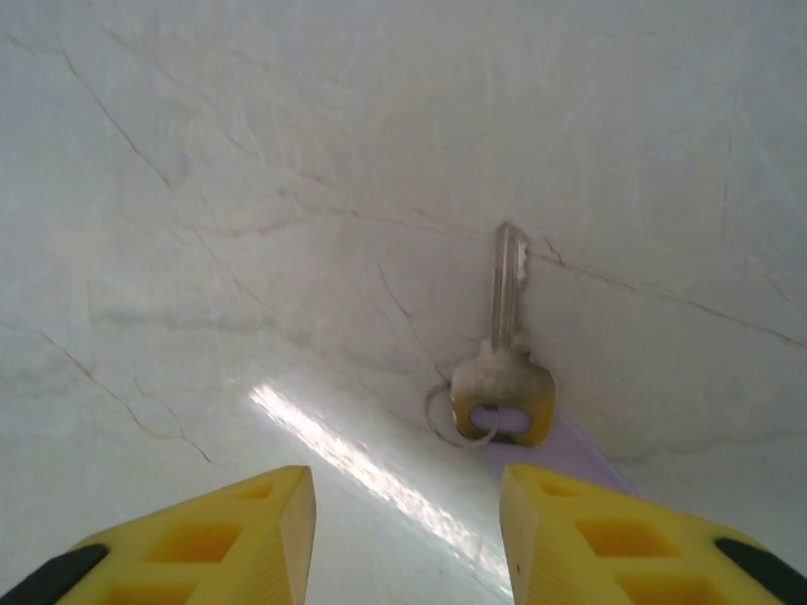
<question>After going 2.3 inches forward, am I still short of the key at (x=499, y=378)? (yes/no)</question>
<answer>no</answer>
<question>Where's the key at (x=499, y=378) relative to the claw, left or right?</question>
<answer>right</answer>
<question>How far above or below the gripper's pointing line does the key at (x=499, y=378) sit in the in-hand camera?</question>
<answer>up: 0.1 inches</answer>
